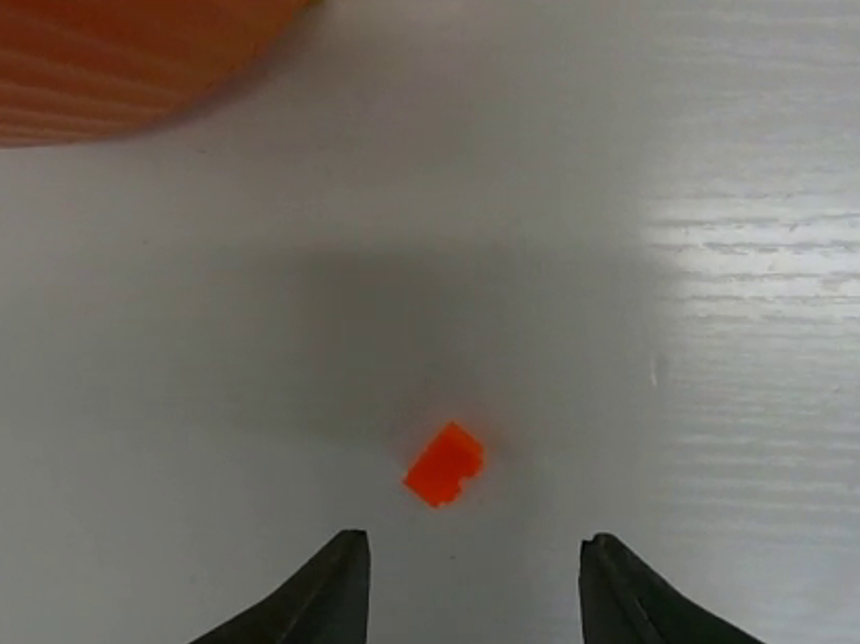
> Work out how far left or right the round bright-orange plastic dish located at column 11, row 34 is from the claw. A rough figure will do. Say it as you would aloud.
Left two inches.
